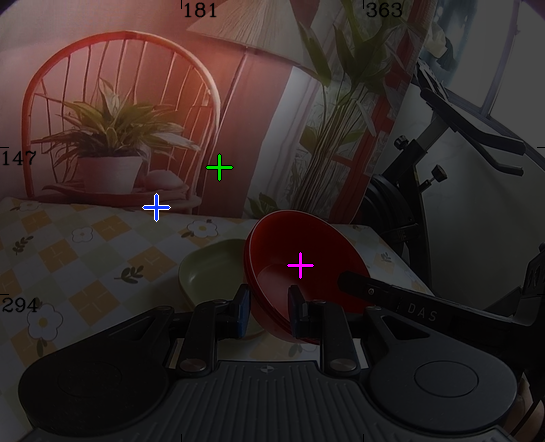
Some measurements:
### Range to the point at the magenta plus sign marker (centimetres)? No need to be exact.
22

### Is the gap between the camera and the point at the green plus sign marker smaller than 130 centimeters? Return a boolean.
True

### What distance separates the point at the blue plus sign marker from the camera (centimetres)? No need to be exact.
56

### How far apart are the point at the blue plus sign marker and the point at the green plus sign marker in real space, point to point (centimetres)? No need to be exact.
17

